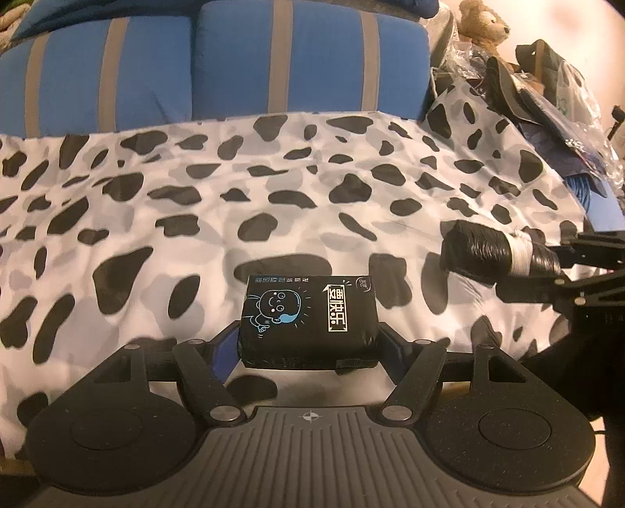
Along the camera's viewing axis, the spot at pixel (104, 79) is 0.409 metres out.
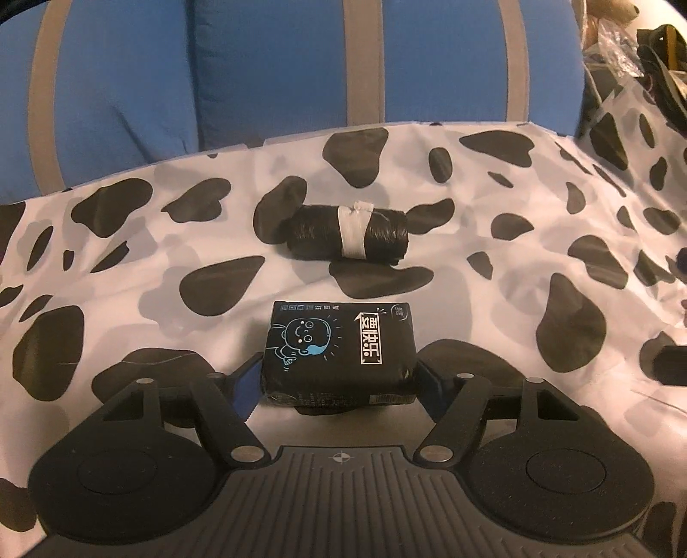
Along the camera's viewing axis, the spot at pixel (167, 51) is 0.246 metres out.
